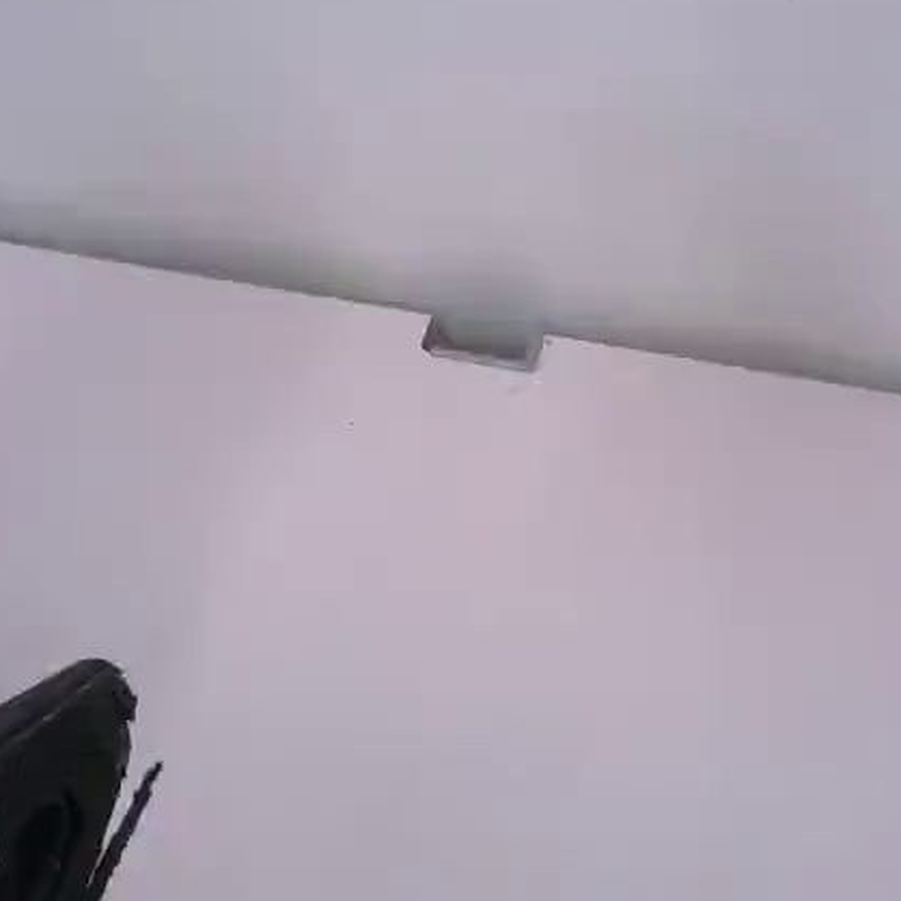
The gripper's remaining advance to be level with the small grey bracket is 38.9 centimetres.
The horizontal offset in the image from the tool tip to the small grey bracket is 2.9 centimetres left.
